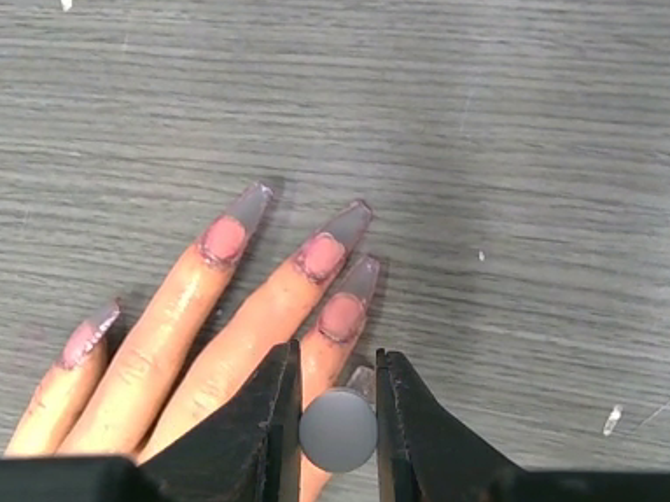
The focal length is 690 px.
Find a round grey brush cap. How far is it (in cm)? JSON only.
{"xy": [340, 420], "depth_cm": 11.6}
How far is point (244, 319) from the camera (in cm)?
17.5
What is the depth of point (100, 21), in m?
0.19
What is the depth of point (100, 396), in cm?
18.3
